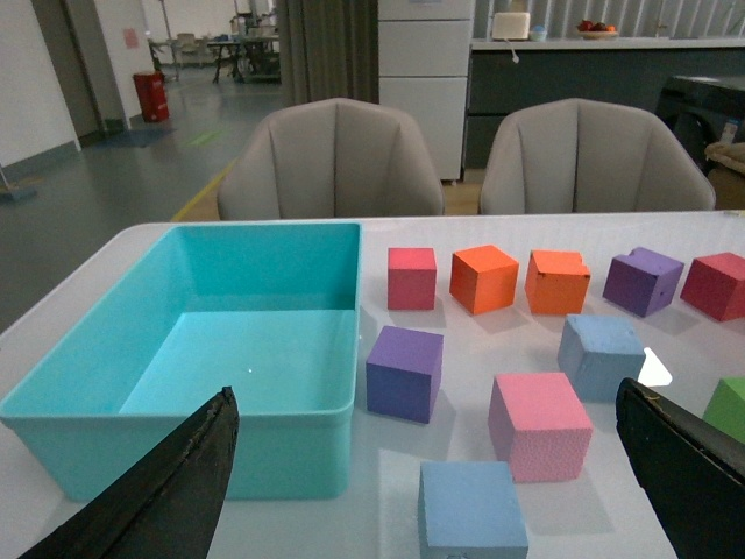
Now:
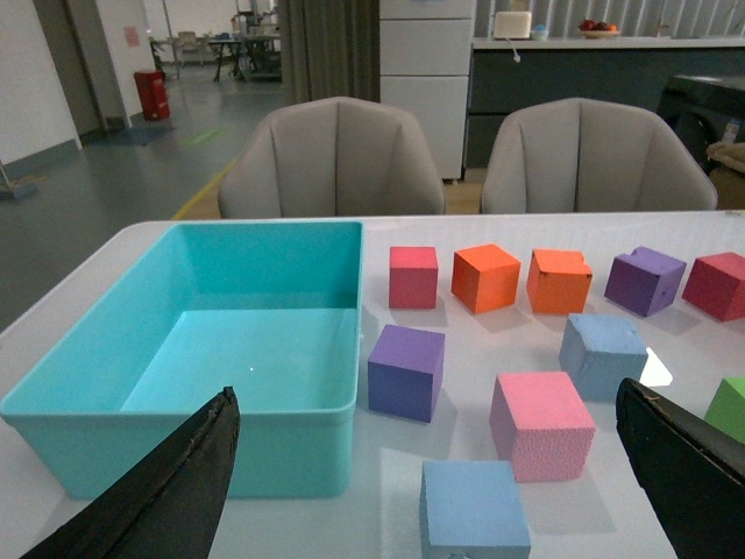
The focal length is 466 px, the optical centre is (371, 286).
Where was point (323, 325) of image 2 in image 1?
[321, 326]
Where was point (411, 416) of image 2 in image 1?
[409, 417]
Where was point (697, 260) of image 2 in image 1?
[695, 260]
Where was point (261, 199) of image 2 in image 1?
[260, 201]
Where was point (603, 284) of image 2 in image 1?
[601, 285]
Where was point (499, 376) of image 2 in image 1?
[498, 377]
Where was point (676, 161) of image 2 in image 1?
[675, 161]
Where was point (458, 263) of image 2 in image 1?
[456, 264]
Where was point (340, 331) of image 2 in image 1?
[338, 332]
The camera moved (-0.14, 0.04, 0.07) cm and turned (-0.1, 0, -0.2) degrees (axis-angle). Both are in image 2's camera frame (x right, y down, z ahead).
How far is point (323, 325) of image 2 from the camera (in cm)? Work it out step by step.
In image 1: (321, 326)
Lens distortion: small
Without the rotation = (321, 326) rotated by (0.1, 0, 0.2) degrees = (321, 325)
Disparity in x = 321 - 323 = -2 px, too small to triangulate
Depth ≈ 55.5 cm
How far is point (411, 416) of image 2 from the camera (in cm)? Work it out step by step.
In image 1: (409, 417)
Lens distortion: small
Without the rotation = (409, 417) rotated by (0.1, 0, 0.2) degrees = (409, 416)
Disparity in x = 409 - 411 = -2 px, too small to triangulate
Depth ≈ 42.0 cm
